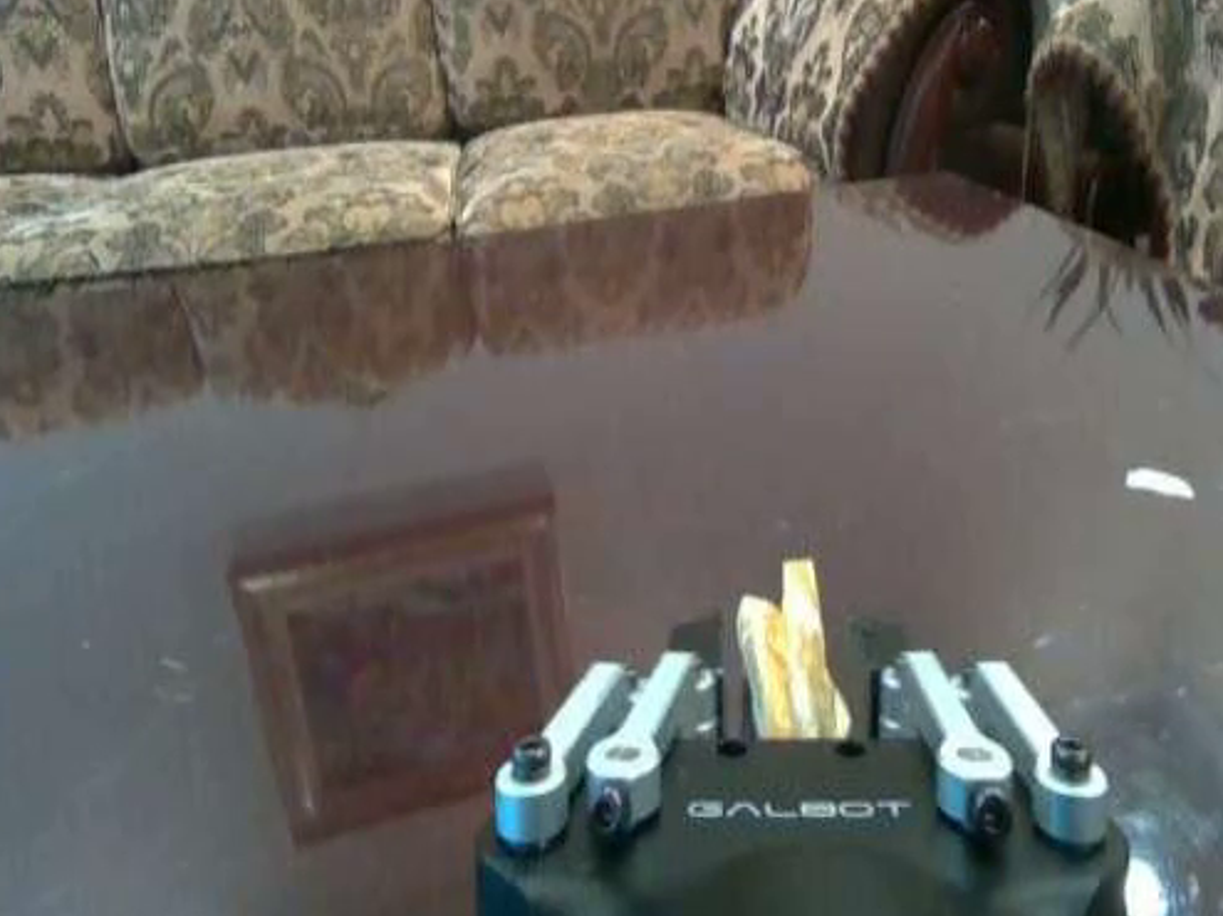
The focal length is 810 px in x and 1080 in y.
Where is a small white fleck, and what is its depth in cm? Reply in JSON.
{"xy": [1149, 481], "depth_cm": 30.3}
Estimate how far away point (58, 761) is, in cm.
21.4
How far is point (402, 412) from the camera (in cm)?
38.4
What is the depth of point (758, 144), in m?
1.165
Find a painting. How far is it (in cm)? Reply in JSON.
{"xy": [407, 644], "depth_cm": 24.7}
